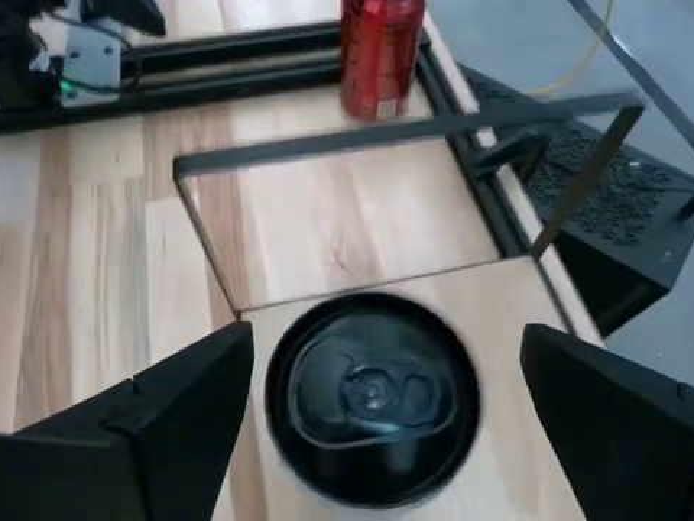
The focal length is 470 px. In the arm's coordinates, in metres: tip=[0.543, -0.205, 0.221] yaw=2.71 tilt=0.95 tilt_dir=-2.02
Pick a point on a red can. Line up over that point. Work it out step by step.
Red can: at (380, 22)
Going straight down, the gripper lands at: (354, 487)
Gap right in the image ≈ 0.015 m
Gap up in the image ≈ 0.299 m
Image right, in the arm's axes = (cos(yaw), sin(yaw)) = (cos(2.71), sin(2.71)) = (-0.908, 0.418)
Image up, in the arm's axes = (-sin(yaw), cos(yaw)) = (-0.418, -0.908)
Move = gap right × image right + gap up × image up = 0.015 × (-0.908, 0.418) + 0.299 × (-0.418, -0.908) = (-0.139, -0.265) m
New position = tip + move = (0.543, -0.205) + (-0.139, -0.265) = (0.404, -0.470) m
Distance to move = √((-0.139)² + (-0.265)²) = 0.299 m
Lined up before the move (within 0.02 m)? 0.299 ≥ 0.02, so no
